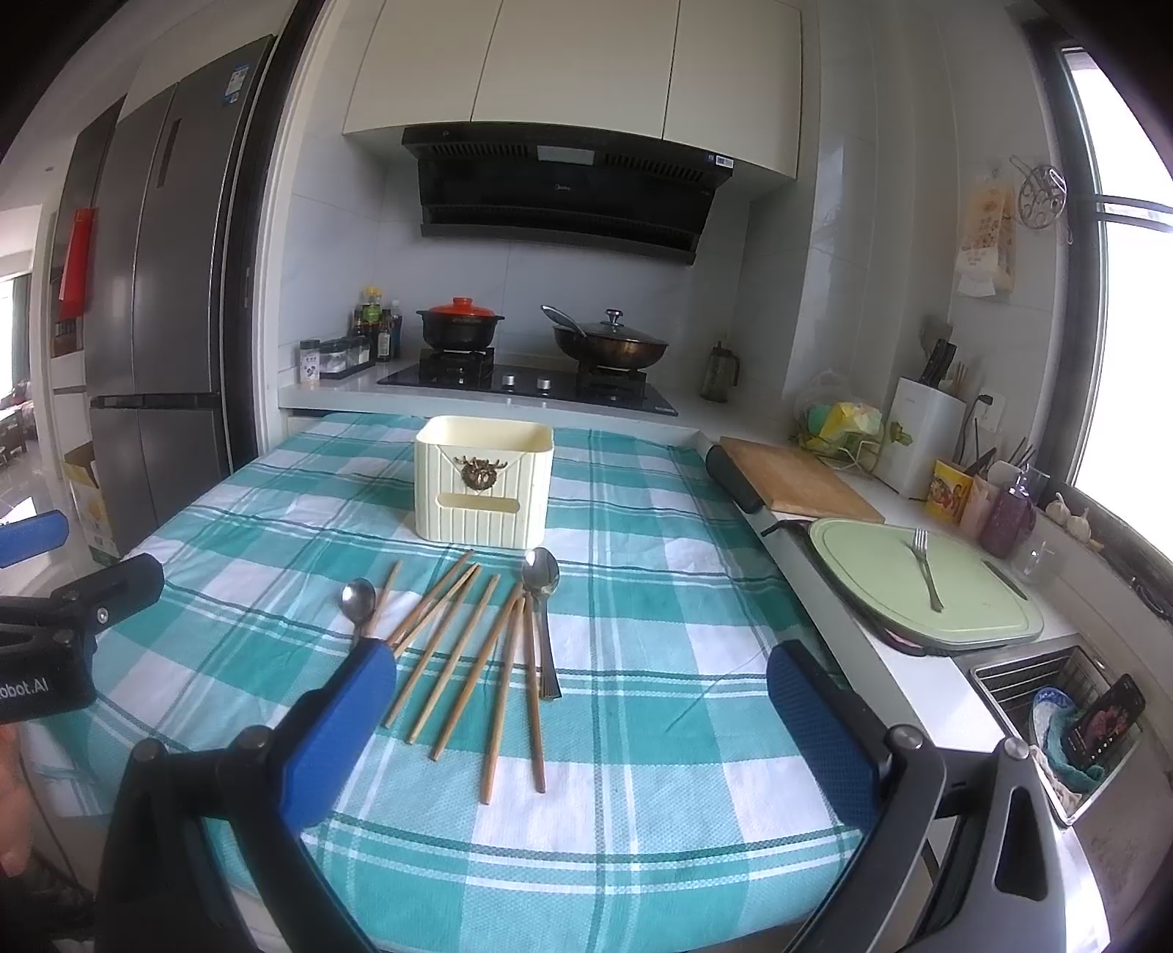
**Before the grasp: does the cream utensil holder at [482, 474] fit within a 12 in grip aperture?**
yes

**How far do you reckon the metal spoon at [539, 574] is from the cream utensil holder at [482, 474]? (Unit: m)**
0.13 m

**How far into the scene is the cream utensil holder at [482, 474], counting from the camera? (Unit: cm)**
49 cm

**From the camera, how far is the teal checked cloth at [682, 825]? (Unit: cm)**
24 cm

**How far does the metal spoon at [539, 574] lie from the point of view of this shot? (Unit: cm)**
47 cm

